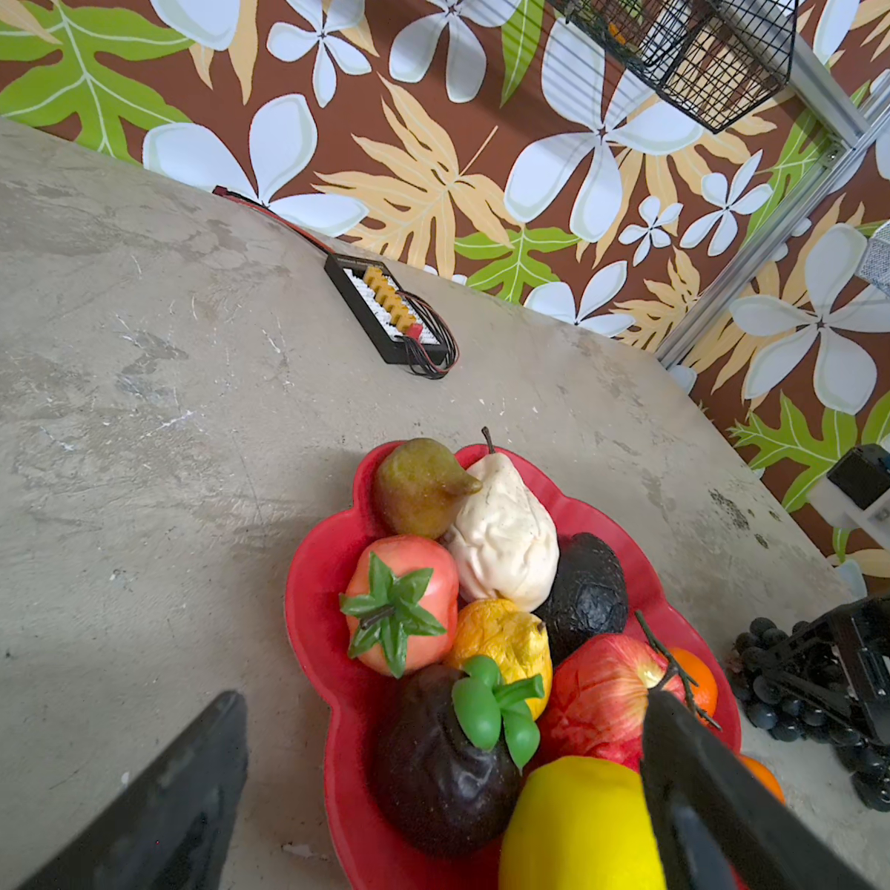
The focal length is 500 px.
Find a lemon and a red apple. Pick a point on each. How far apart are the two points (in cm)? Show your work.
Lemon: pixel (500, 632), depth ≈ 23.1 cm
Red apple: pixel (594, 715), depth ≈ 22.3 cm
Difference in the image plane ≈ 5.2 cm
Depth difference = 23.1 − 22.3 = 0.8 cm
Distance = √(difference in the image plane² + depth difference²) = √(5.2² + 0.8²) = 5.3 cm
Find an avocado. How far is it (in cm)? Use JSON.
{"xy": [584, 607], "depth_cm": 28.0}
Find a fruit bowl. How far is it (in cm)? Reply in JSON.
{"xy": [382, 863], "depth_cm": 16.3}
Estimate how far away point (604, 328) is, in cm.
86.1
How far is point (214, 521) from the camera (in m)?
0.262
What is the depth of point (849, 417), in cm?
70.2
